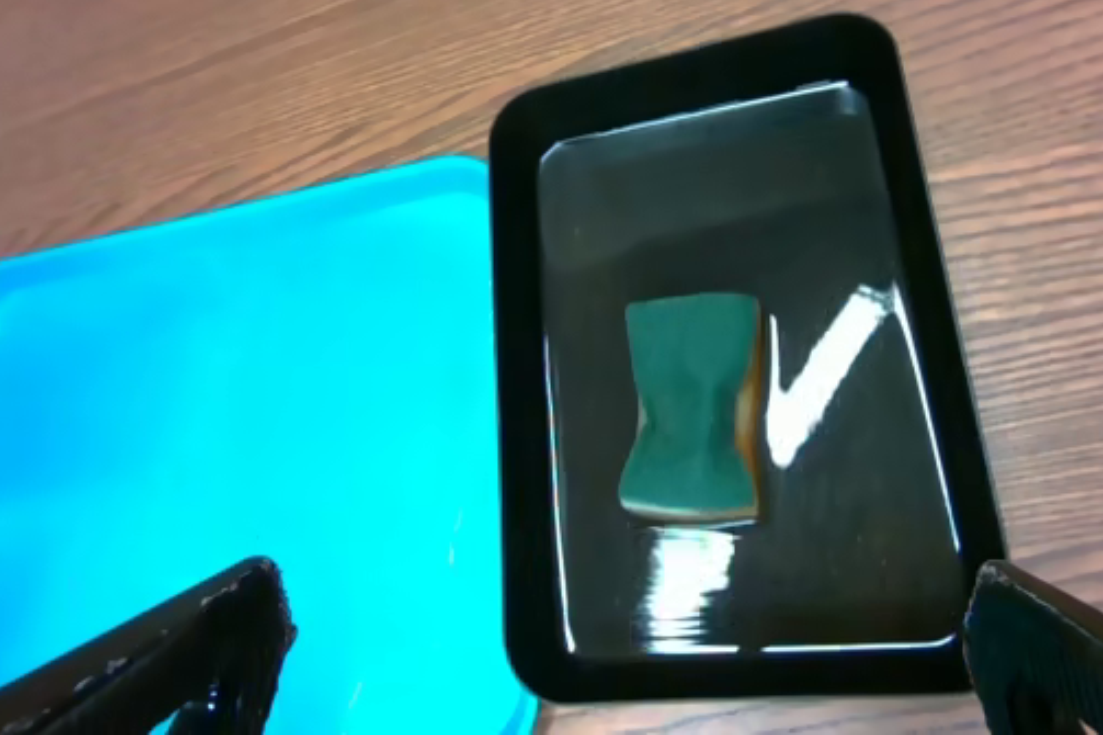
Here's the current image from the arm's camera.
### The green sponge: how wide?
Approx. 5 cm

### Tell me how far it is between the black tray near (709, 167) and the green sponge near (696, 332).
Approx. 9 cm

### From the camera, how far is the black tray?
Approx. 35 cm

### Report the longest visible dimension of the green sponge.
Approx. 9 cm

